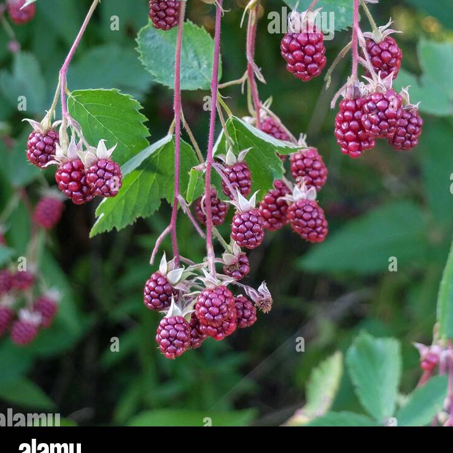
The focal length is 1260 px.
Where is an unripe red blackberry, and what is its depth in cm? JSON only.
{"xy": [304, 46], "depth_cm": 37.0}
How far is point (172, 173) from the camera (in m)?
0.40
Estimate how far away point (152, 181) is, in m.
0.40
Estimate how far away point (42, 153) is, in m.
0.38
